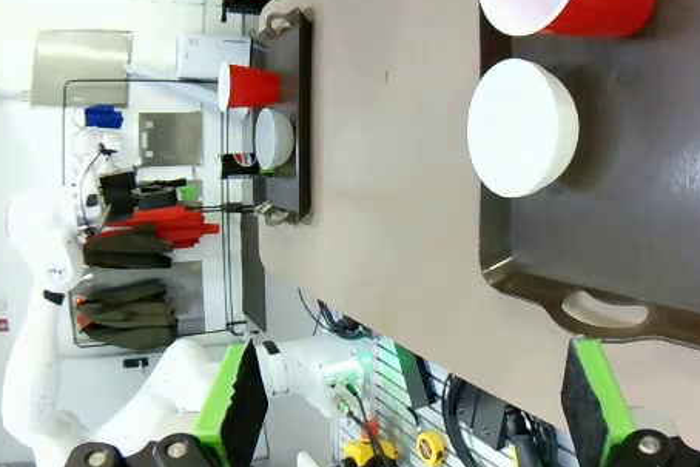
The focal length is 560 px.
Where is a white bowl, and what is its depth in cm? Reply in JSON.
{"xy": [523, 122], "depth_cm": 43.2}
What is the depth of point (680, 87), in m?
0.365
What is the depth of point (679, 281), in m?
0.375
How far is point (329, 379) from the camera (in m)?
1.101
